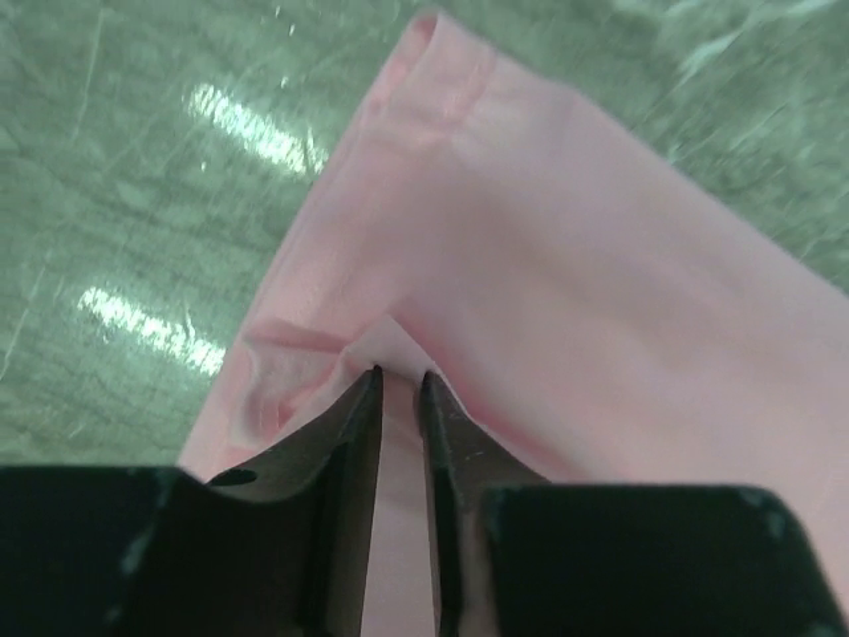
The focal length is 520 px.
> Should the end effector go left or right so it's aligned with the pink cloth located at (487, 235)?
right
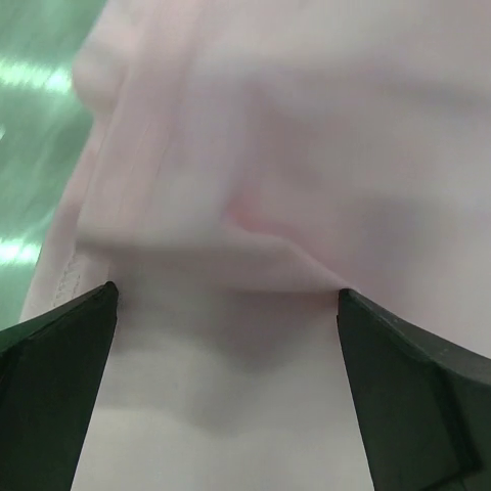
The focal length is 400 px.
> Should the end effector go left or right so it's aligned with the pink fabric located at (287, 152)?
right
